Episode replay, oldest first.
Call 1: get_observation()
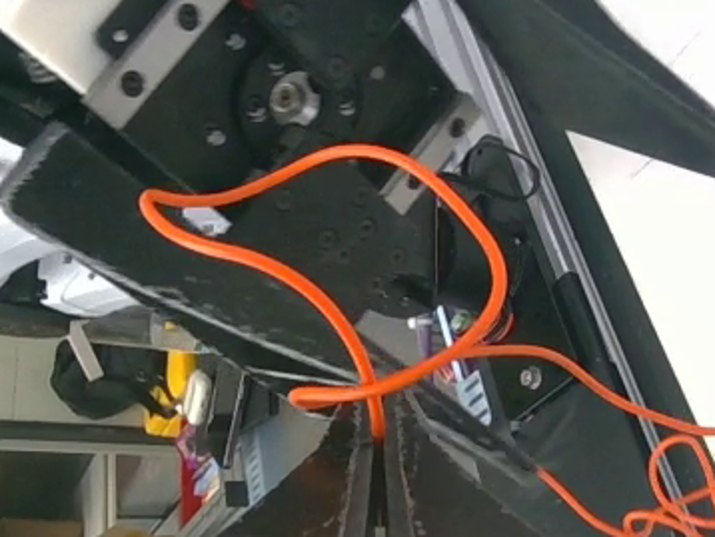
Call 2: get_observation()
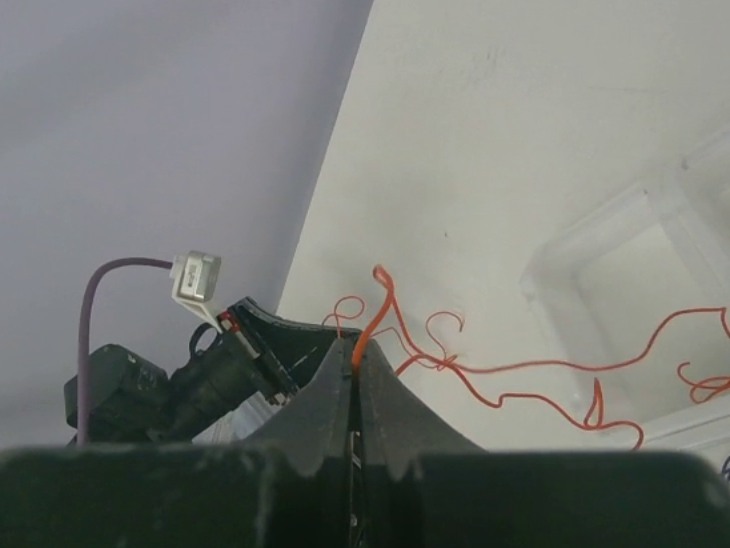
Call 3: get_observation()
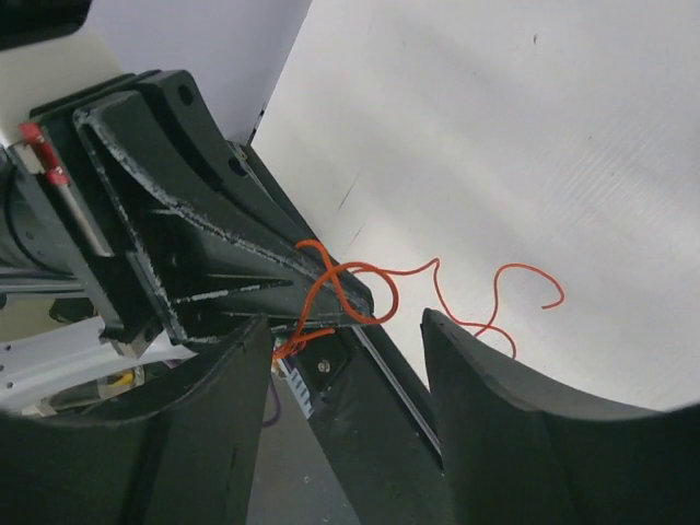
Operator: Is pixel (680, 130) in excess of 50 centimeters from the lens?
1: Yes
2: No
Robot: 2
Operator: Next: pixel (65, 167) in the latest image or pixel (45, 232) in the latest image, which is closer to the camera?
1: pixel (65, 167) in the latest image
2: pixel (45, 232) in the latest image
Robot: 1
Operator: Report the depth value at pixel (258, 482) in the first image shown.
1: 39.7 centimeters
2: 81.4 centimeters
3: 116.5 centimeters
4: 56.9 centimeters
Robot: 2
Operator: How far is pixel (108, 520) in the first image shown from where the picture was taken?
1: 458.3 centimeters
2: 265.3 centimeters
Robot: 2
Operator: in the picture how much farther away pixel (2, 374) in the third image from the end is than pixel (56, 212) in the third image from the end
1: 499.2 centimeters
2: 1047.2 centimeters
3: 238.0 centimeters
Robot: 3
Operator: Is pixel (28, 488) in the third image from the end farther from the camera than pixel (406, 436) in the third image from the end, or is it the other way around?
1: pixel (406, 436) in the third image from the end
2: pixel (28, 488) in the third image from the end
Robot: 2
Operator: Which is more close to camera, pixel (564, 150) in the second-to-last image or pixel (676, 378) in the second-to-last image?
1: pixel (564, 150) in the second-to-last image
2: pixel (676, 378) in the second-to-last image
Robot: 2
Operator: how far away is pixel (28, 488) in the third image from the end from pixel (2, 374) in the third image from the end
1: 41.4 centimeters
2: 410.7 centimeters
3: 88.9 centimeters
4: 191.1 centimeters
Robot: 1
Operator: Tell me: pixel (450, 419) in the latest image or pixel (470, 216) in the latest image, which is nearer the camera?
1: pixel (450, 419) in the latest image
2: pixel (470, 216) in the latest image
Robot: 1
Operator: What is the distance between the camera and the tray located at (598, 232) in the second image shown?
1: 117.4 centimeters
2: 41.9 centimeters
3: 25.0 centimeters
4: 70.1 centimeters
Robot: 2
